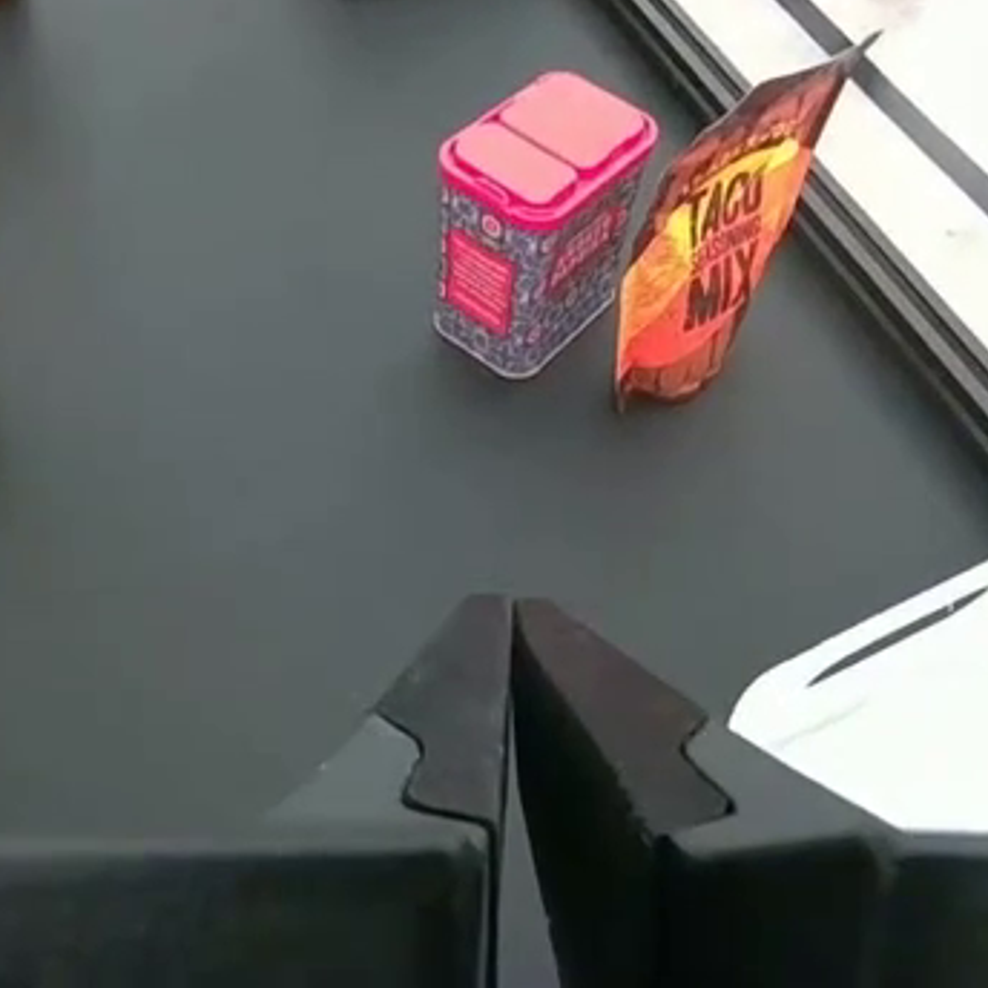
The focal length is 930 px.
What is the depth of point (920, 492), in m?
0.323
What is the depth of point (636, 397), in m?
0.341
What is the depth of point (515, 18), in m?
0.468
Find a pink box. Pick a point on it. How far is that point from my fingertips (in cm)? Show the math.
Where the fingertips would meet: pixel (514, 632), depth ≈ 10.9 cm
Pink box: pixel (544, 165), depth ≈ 28.7 cm
Ahead = object depth − fingertip depth = 28.7 − 10.9 = 17.8 cm
Right of the fingertips ≈ 2.7 cm
Down from the fingertips ≈ -11.4 cm
Straight-line distance = √(ahead² + right² + down²) = √(17.8² + 2.7² + (-11.4)²) = 21.3 cm
